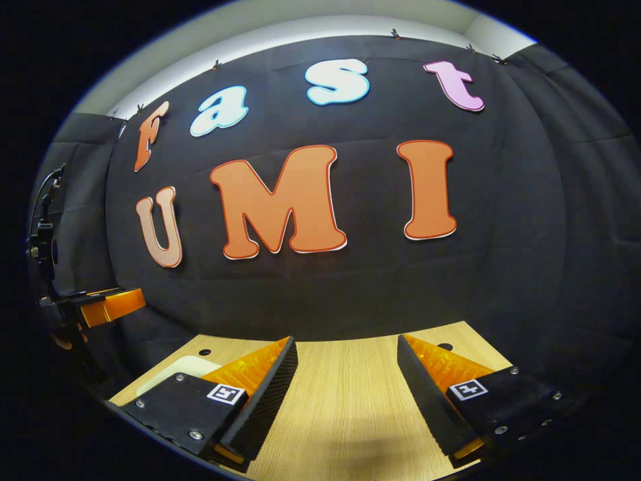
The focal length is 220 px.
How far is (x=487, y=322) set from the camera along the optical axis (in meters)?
0.572

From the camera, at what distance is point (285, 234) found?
0.577m

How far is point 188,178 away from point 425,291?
849 mm

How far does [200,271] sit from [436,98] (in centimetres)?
98.8

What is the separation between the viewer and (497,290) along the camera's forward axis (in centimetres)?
54.9

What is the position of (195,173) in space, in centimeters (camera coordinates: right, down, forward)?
(-39.9, -23.9, 56.4)

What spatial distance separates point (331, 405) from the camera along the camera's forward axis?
364mm

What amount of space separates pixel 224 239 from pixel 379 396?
0.640 meters

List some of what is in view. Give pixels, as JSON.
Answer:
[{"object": "suitcase", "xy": [178, 371]}]

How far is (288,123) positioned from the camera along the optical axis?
1.685ft

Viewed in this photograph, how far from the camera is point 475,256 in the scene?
54.7 centimetres

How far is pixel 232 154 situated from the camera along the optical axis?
1.788 feet

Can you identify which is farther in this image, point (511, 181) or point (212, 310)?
point (212, 310)

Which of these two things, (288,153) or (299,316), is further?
(299,316)

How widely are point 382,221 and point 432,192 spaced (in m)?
0.172

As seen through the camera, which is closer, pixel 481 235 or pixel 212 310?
pixel 481 235

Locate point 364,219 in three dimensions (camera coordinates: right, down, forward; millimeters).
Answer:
(115, -62, 554)

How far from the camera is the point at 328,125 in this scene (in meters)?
0.506
